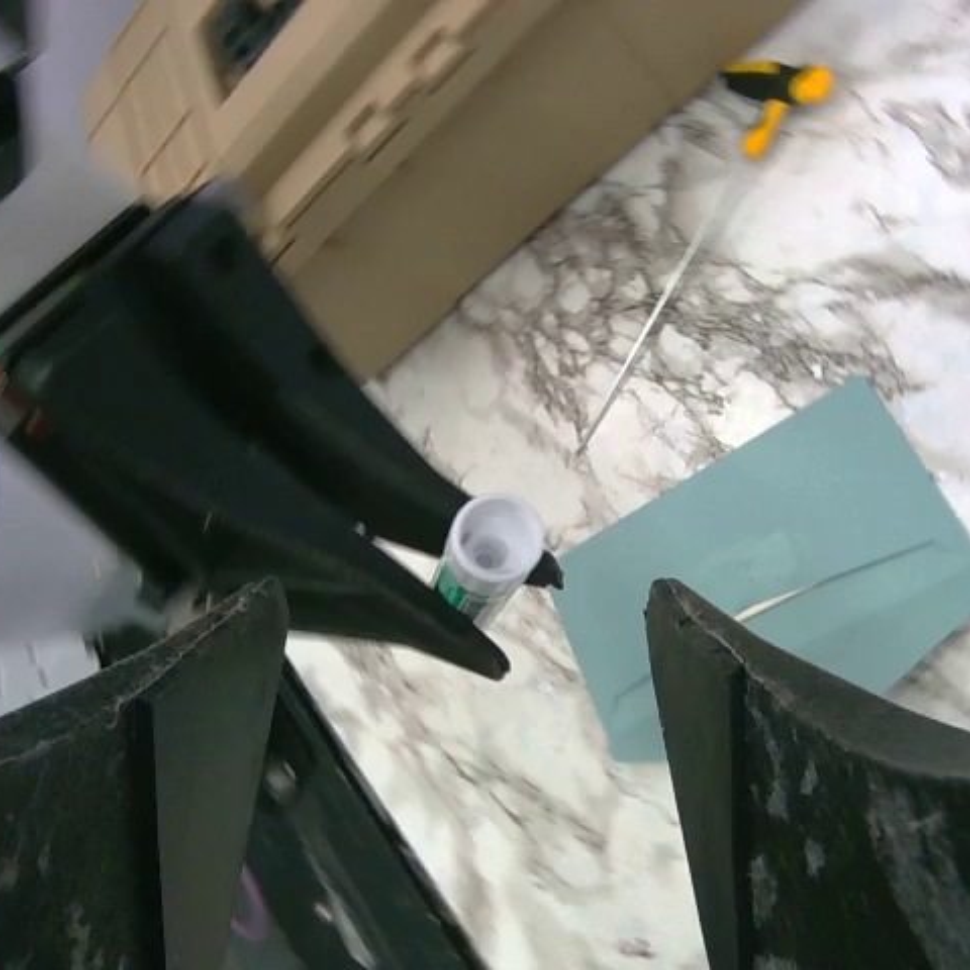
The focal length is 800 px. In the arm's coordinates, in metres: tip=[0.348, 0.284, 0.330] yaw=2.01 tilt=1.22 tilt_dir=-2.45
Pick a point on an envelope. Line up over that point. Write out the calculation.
Envelope: pixel (823, 516)
Where the gripper would land: (843, 664)
Offset right in the image ≈ -0.001 m
Offset up in the image ≈ 0.076 m
Image right, in the arm's axes = (cos(yaw), sin(yaw)) = (cos(2.01), sin(2.01)) = (-0.425, 0.905)
Image up, in the arm's axes = (-sin(yaw), cos(yaw)) = (-0.905, -0.425)
Move = offset right × image right + offset up × image up = -0.001 × (-0.425, 0.905) + 0.076 × (-0.905, -0.425) = (-0.068, -0.033) m
Target = tip + move = (0.348, 0.284) + (-0.068, -0.033) = (0.280, 0.251) m
Length of the move = √((-0.068)² + (-0.033)²) = 0.076 m
Lined up before moving (within 0.02 m)? 0.076 ≥ 0.02, so no
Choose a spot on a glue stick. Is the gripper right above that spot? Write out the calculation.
Glue stick: pixel (496, 536)
Where the gripper would land: (843, 664)
Offset right in the image ≈ -0.005 m
Offset up in the image ≈ 0.015 m
Image right, in the arm's axes = (cos(yaw), sin(yaw)) = (cos(2.01), sin(2.01)) = (-0.425, 0.905)
Image up, in the arm's axes = (-sin(yaw), cos(yaw)) = (-0.905, -0.425)
Move = offset right × image right + offset up × image up = -0.005 × (-0.425, 0.905) + 0.015 × (-0.905, -0.425) = (-0.011, -0.011) m
Target = tip + move = (0.348, 0.284) + (-0.011, -0.011) = (0.337, 0.273) m
Length of the move = √((-0.011)² + (-0.011)²) = 0.016 m
Lined up (within 0.02 m)? 0.016 < 0.02, so yes
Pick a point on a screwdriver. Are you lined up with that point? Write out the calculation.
Screwdriver: pixel (783, 85)
Where the gripper would land: (843, 664)
Offset right in the image ≈ 0.015 m, after correcting for the viewing angle (in raw pixels, the point is left of the landing spot)
Offset up in the image ≈ 0.320 m
Image right, in the arm's axes = (cos(yaw), sin(yaw)) = (cos(2.01), sin(2.01)) = (-0.425, 0.905)
Image up, in the arm's axes = (-sin(yaw), cos(yaw)) = (-0.905, -0.425)
Move = offset right × image right + offset up × image up = 0.015 × (-0.425, 0.905) + 0.320 × (-0.905, -0.425) = (-0.296, -0.122) m
Target = tip + move = (0.348, 0.284) + (-0.296, -0.122) = (0.052, 0.162) m
Length of the move = √((-0.296)² + (-0.122)²) = 0.320 m
Lined up (within 0.02 m)? 0.320 ≥ 0.02, so no
